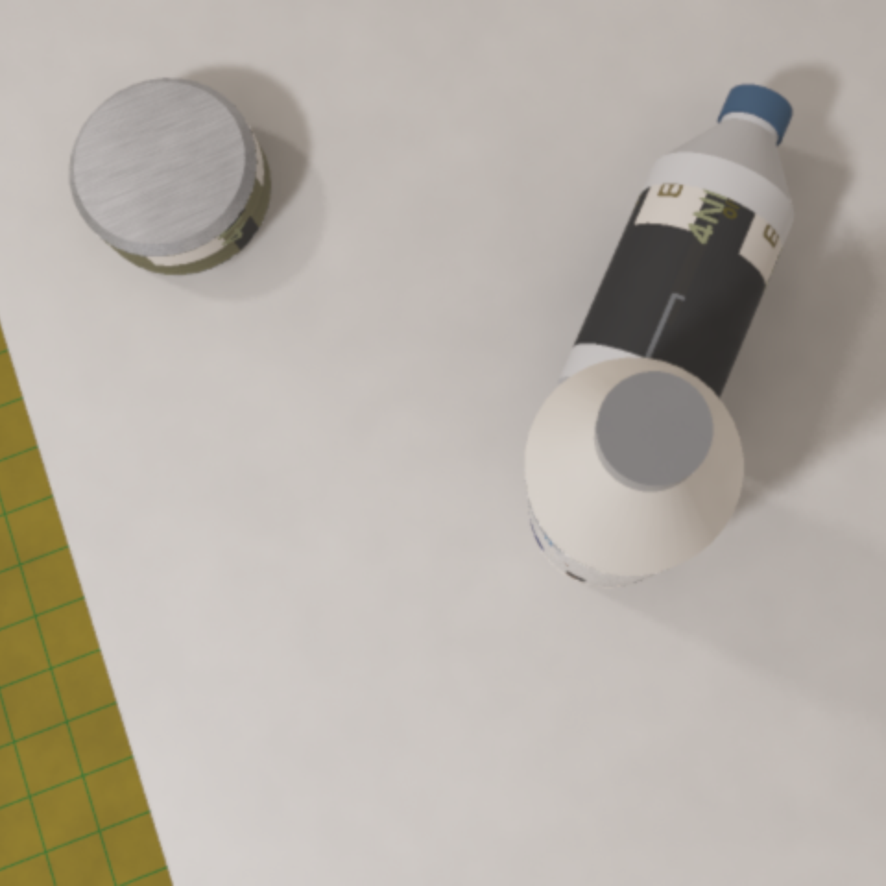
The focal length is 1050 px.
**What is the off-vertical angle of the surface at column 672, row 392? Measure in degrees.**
90

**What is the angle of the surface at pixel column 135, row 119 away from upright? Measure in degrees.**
90

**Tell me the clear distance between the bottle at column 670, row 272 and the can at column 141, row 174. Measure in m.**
0.16

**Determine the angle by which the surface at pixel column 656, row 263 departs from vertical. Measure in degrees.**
65

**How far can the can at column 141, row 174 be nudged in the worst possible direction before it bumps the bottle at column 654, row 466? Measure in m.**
0.17

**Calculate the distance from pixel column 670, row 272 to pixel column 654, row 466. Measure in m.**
0.17

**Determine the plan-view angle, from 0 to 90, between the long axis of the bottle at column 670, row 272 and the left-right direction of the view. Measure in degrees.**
66

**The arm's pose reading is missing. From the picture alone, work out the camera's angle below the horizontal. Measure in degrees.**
79

